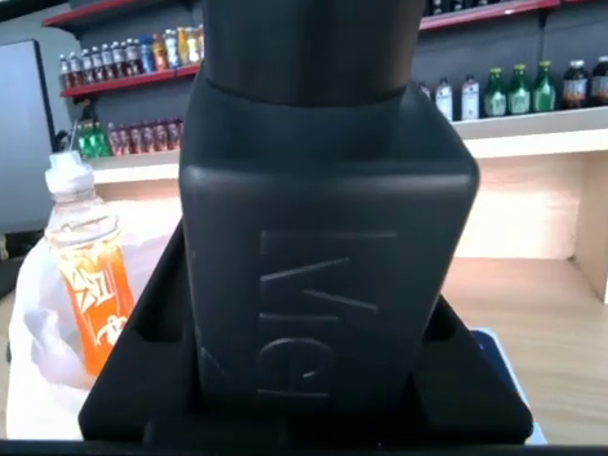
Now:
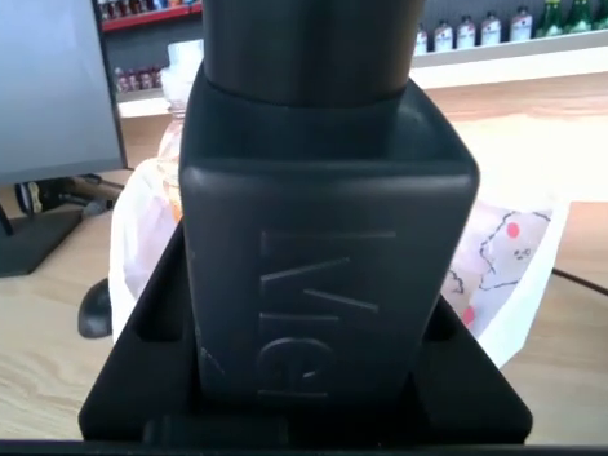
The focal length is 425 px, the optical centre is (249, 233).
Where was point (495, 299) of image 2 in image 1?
hidden
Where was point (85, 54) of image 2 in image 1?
[37, 136]
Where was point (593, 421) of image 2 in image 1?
hidden
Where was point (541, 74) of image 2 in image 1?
hidden
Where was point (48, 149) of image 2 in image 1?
[5, 209]
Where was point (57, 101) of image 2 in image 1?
[14, 171]
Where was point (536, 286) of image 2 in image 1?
hidden
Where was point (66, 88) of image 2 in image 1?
[21, 162]
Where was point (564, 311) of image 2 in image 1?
hidden
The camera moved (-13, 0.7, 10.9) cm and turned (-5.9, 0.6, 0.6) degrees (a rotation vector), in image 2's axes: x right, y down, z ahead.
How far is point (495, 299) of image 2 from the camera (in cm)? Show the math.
Same point in image 1: hidden, so can't triangulate
Depth ≈ 27.3 cm
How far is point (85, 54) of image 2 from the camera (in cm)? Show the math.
Same point in image 1: (37, 136)
Lens distortion: small
Corrected for the turn = (37, 136) rotated by (5.9, -0.6, -0.6) degrees = (24, 90)
Shift in x = 24 - 85 = -61 px
Pixels from centre = 24 - 249 = -225 px
Depth = (focal length · move right - pixels from centre · move ahead) / shift = (425 · (-13) - (-225) · 10.9) / (-61) = (-5525 - (-2452.5)) / (-61) = -3072.5 / (-61) = 50.4 cm
